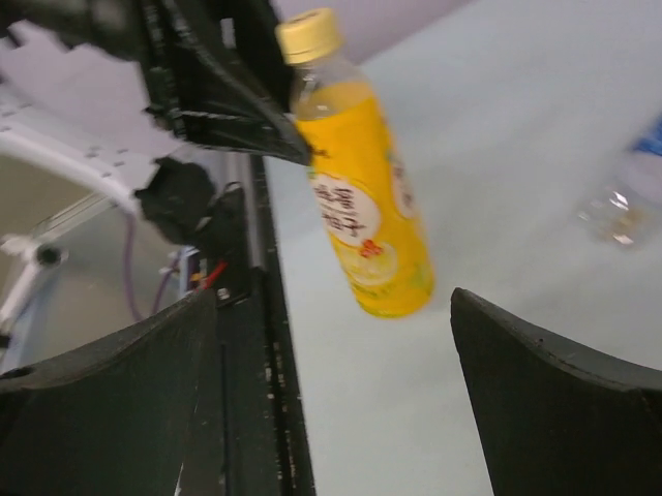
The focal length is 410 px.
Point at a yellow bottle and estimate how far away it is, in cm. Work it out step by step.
Pixel: (362, 188)
Edges: (310, 179), (395, 149)
Span in the image = √((395 − 310)² + (179 − 149)²) = 90 px
Real span ≈ 5.5 cm
Depth = focal length × real span / span in the image = 410 × 5.5 / 90 = 25.1 cm
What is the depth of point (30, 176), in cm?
80.3
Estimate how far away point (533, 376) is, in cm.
8.6
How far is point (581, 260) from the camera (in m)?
0.363
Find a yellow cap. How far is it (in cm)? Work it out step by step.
Pixel: (308, 36)
Edges: (280, 45), (337, 26)
Span in the image = √((337 − 280)² + (45 − 26)²) = 60 px
Real span ≈ 3.1 cm
Depth = focal length × real span / span in the image = 410 × 3.1 / 60 = 21.2 cm
